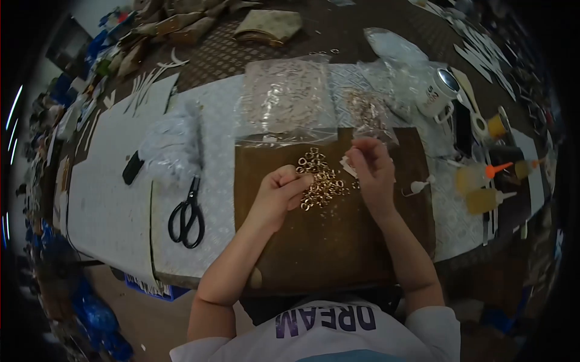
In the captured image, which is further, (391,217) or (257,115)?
(257,115)

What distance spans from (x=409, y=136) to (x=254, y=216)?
40.7 centimetres

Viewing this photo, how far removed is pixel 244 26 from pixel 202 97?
1.009 ft

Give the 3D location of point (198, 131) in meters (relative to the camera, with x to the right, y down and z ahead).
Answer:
(-0.226, -0.144, 0.430)

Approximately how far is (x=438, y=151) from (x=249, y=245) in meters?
0.510

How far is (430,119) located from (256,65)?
51.3cm

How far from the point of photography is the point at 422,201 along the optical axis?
33.5 centimetres

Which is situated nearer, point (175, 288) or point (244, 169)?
point (244, 169)

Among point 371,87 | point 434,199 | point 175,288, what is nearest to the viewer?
point 434,199

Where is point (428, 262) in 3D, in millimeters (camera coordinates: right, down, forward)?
(276, 146, 258)

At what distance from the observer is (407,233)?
26.5 cm

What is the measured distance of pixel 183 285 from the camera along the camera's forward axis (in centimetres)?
37.0

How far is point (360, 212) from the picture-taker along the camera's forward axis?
14.07 inches

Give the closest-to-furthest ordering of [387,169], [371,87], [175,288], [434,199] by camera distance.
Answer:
[387,169]
[434,199]
[371,87]
[175,288]

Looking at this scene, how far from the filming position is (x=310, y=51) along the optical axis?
0.464 meters

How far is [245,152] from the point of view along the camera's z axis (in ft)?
1.300

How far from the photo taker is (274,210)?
0.278 metres

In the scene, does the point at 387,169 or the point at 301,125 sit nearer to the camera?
the point at 387,169

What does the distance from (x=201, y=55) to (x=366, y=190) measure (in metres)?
0.701

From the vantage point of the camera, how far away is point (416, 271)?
26.2cm

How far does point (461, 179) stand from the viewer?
35.4 cm

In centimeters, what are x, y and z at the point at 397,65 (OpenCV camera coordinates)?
(33.5, -36.3, 39.2)

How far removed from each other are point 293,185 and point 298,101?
233 millimetres
